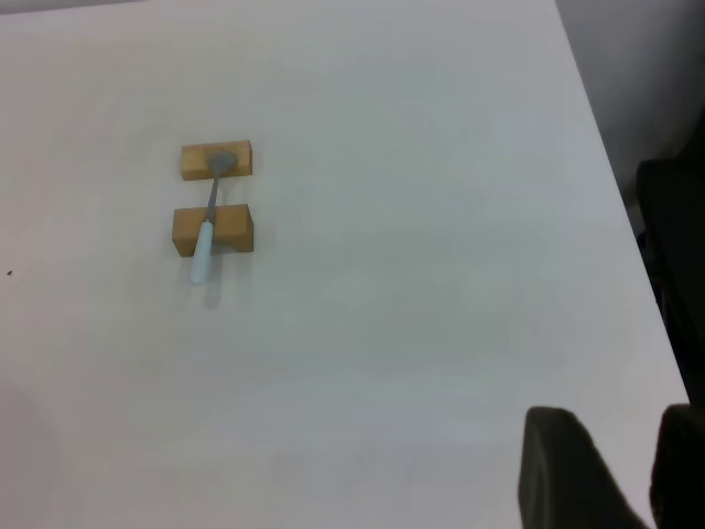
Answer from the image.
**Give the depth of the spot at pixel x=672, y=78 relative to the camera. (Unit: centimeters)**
The camera is 97.7 cm from the spot at pixel x=672, y=78.

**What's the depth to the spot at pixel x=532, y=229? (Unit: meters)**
The camera is 0.579 m from the spot at pixel x=532, y=229.

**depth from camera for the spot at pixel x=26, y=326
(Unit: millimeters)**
I'd say 540 mm.

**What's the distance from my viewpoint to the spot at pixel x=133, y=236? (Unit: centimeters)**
58.1 cm, roughly.

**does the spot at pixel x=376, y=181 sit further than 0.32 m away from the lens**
Yes

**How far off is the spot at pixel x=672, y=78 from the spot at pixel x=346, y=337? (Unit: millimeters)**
approx 728 mm

